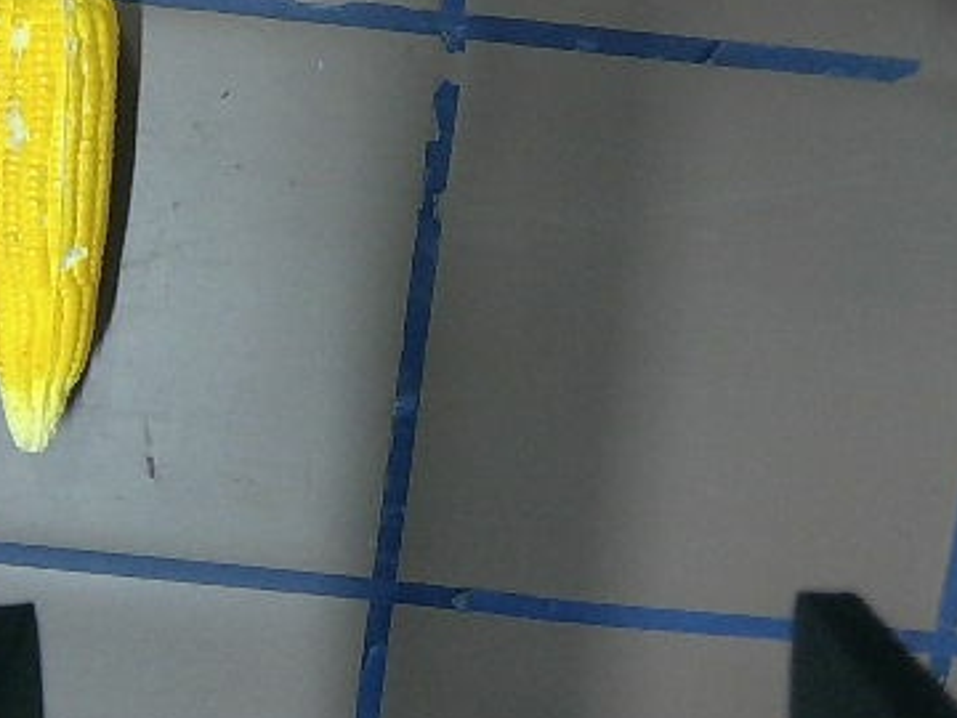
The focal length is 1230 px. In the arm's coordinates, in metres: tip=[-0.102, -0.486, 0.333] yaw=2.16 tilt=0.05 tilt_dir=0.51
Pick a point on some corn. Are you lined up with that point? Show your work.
Corn: at (46, 54)
Going straight down, the gripper lands at: (345, 199)
Offset right in the picture ≈ -0.109 m
Offset up in the picture ≈ 0.061 m
Picture right, in the arm's axes = (cos(yaw), sin(yaw)) = (cos(2.16), sin(2.16)) = (-0.556, 0.831)
Picture up, in the arm's axes = (-sin(yaw), cos(yaw)) = (-0.831, -0.556)
Move = offset right · picture right + offset up · picture up = -0.109 · (-0.556, 0.831) + 0.061 · (-0.831, -0.556) = (0.010, -0.124) m
Target = tip + move = (-0.102, -0.486) + (0.010, -0.124) = (-0.092, -0.610) m
Distance to move = √(0.010² + (-0.124)²) = 0.124 m
Lined up (within 0.02 m)? 0.124 ≥ 0.02, so no
